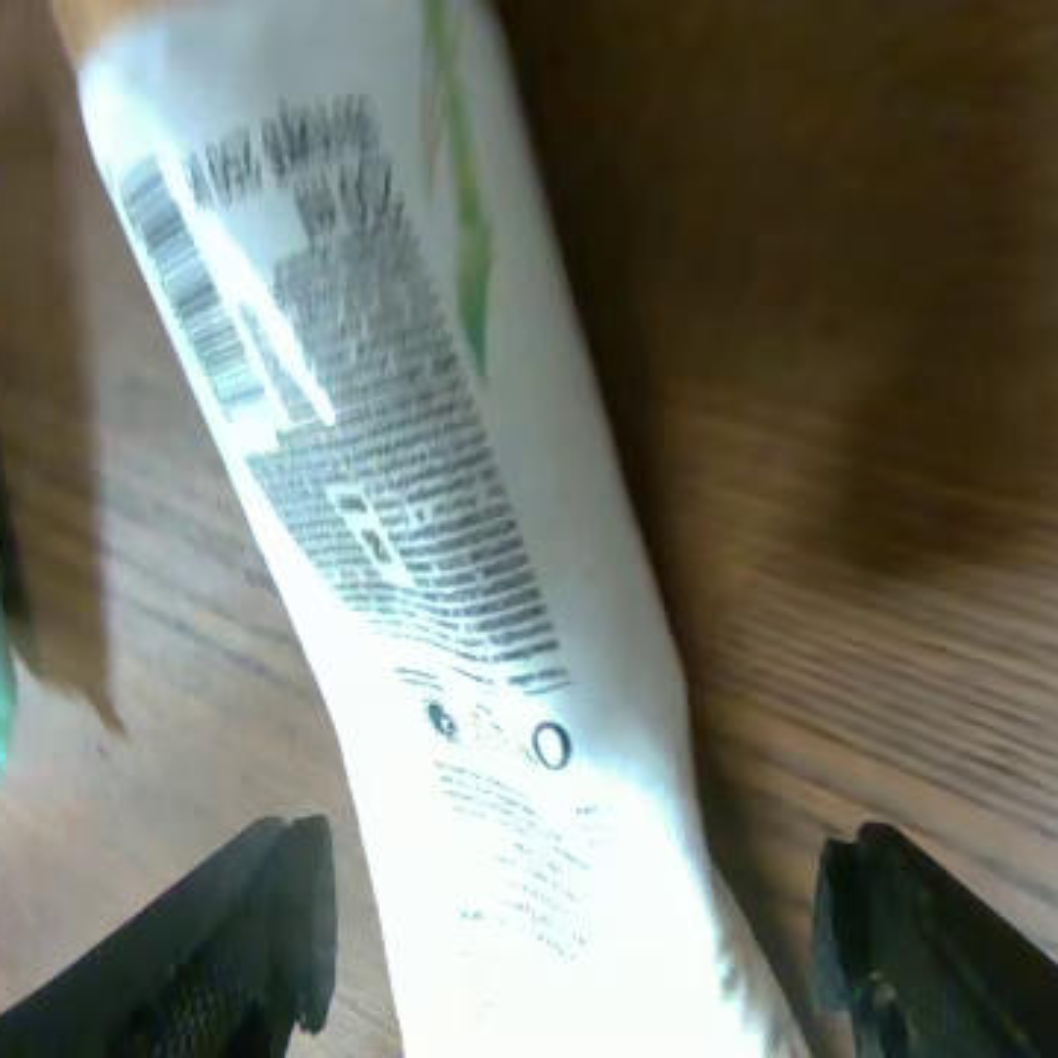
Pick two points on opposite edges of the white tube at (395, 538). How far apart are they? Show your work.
Physical size ≈ 4.4 cm
Edges: (274, 575), (618, 472)
Size in pixels = √((618 − 274)² + (575 − 472)²) = 359 px
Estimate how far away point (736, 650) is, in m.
0.131
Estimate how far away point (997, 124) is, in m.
0.100
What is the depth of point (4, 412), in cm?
20.5
